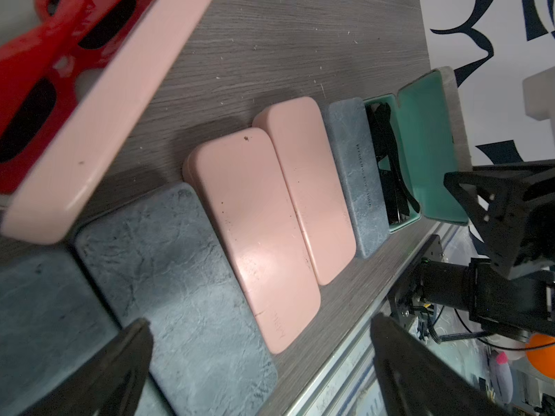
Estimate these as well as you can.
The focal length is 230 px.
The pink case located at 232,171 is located 98 mm from the end effector's fingertips.
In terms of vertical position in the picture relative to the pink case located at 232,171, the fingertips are further down.
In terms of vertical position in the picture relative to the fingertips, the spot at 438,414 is further down.
